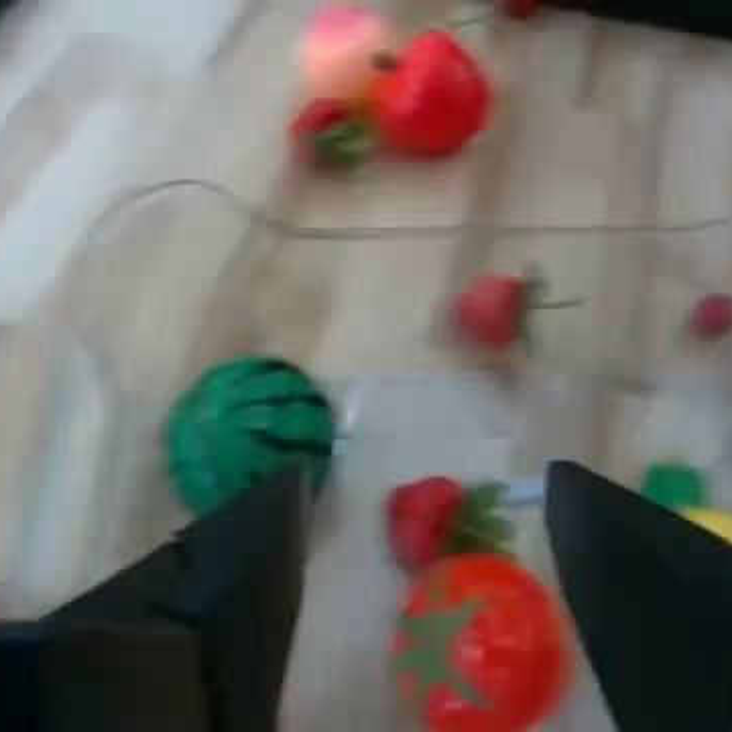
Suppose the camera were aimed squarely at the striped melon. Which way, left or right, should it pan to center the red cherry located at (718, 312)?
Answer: right
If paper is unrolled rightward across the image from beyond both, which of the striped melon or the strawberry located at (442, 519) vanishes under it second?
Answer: the strawberry
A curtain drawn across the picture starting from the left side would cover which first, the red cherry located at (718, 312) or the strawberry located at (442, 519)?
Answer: the strawberry
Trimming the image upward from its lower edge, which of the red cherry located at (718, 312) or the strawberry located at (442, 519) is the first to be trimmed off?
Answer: the strawberry
